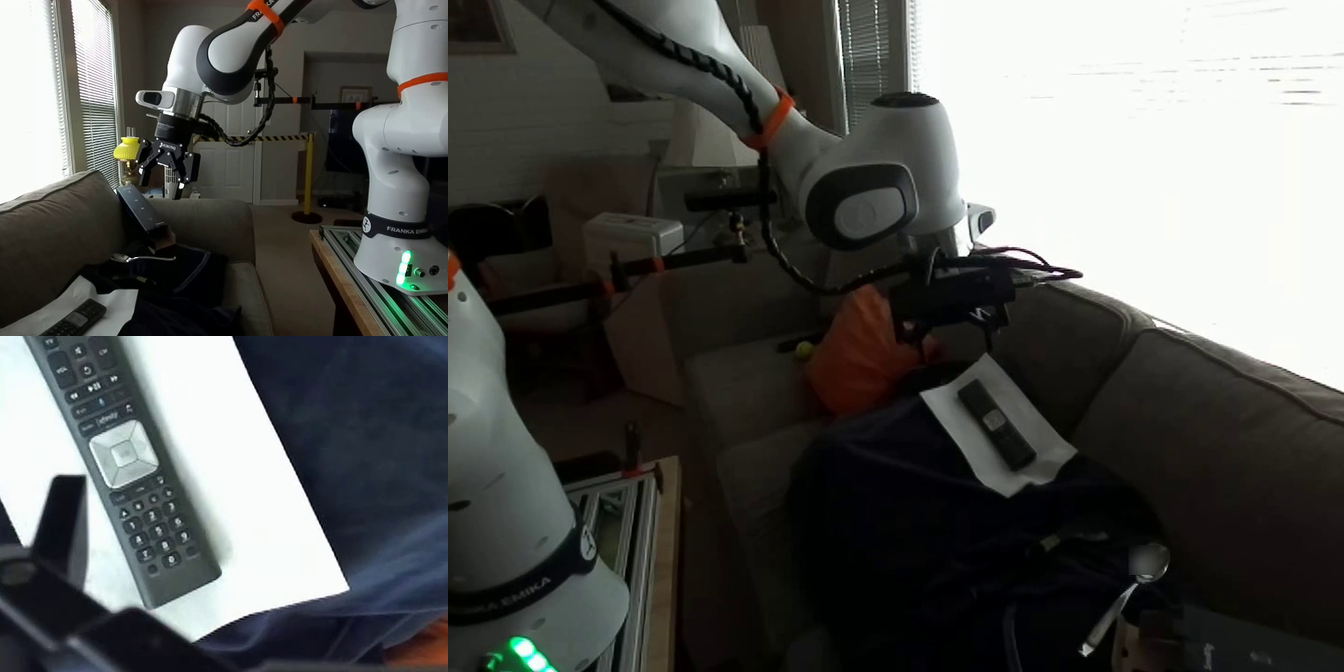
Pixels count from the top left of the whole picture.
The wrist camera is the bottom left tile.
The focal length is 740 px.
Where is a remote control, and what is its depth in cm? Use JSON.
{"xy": [119, 452], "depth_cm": 44.2}
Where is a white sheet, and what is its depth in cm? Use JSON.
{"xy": [240, 462], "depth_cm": 44.8}
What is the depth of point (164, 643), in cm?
9.2
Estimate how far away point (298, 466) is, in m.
0.443
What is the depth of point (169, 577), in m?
0.457
